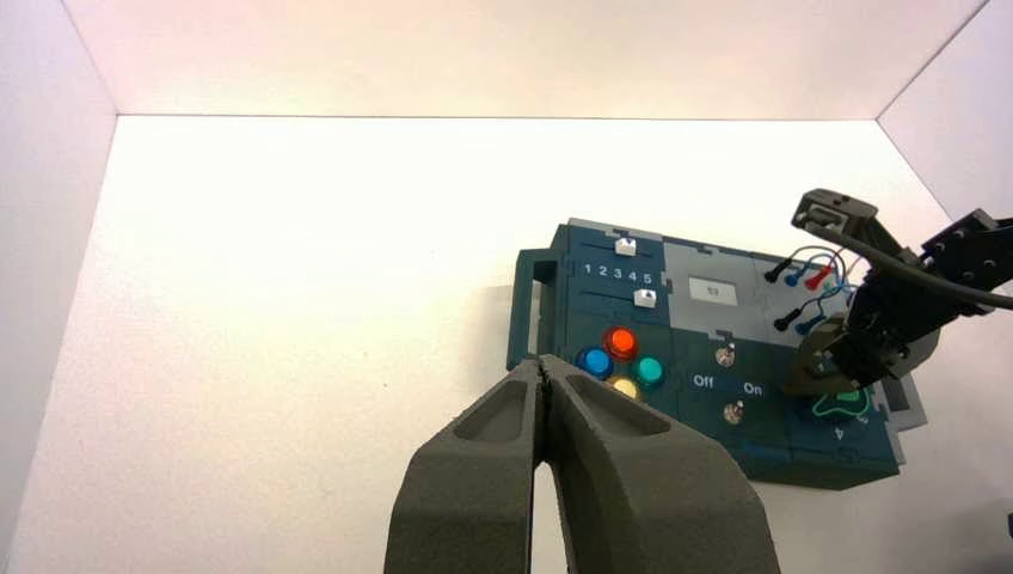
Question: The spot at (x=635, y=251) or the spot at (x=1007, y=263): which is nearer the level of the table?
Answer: spot at (x=635, y=251)

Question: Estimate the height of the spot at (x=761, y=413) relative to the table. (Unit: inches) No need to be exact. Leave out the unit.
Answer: 3

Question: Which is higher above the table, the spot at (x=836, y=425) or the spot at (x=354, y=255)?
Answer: spot at (x=836, y=425)

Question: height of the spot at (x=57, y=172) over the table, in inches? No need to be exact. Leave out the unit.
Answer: 3

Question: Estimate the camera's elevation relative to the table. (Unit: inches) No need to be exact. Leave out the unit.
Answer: 19

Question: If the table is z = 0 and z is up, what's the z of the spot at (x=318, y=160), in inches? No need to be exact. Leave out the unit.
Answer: 0

